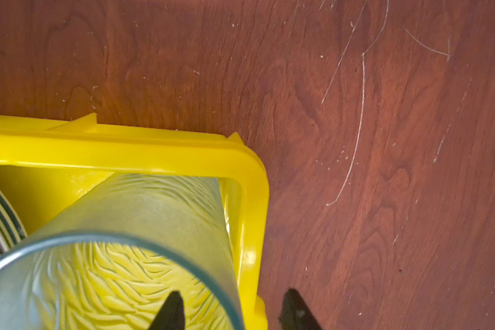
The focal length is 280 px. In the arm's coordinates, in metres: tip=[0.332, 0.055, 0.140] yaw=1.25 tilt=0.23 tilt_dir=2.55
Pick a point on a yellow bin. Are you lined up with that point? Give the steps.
Yellow bin: at (68, 146)
Going straight down, the gripper lands at: (230, 306)
Gap right in the picture ~ -0.063 m
Gap up in the picture ~ 0.044 m
Picture right, in the arm's axes = (cos(yaw), sin(yaw)) = (cos(1.25), sin(1.25)) = (0.315, 0.949)
Picture up, in the arm's axes = (-sin(yaw), cos(yaw)) = (-0.949, 0.315)
Move = gap right * picture right + gap up * picture up = -0.063 * (0.315, 0.949) + 0.044 * (-0.949, 0.315) = (-0.062, -0.046) m
Goal = tip + move = (0.332, 0.055) + (-0.062, -0.046) = (0.270, 0.009) m
Length of the move = sqrt((-0.062)**2 + (-0.046)**2) = 0.077 m
Lined up (within 0.02 m)? 0.077 >= 0.02, so no
